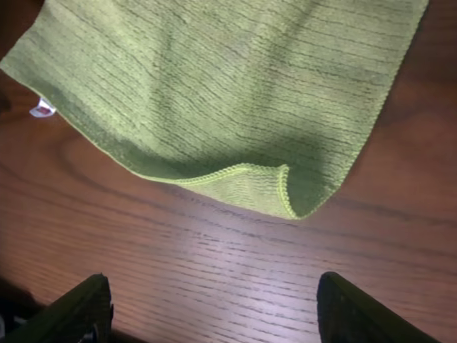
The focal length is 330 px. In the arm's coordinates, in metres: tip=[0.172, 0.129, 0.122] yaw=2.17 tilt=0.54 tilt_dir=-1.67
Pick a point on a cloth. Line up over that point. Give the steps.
Cloth: pixel (225, 91)
Going straight down, the gripper lands at: (295, 213)
Error right in the picture ≈ -0.051 m
Error up in the picture ≈ 0.083 m
Picture right, in the arm's axes = (cos(yaw), sin(yaw)) = (cos(2.17), sin(2.17)) = (-0.564, 0.826)
Picture up, in the arm's axes = (-sin(yaw), cos(yaw)) = (-0.826, -0.564)
Move = error right × picture right + error up × picture up = -0.051 × (-0.564, 0.826) + 0.083 × (-0.826, -0.564) = (-0.040, -0.089) m
New position = tip + move = (0.172, 0.129) + (-0.040, -0.089) = (0.132, 0.040) m
Distance to move = √((-0.040)² + (-0.089)²) = 0.098 m
Lined up to begin with (within 0.02 m)? 0.098 ≥ 0.02, so no
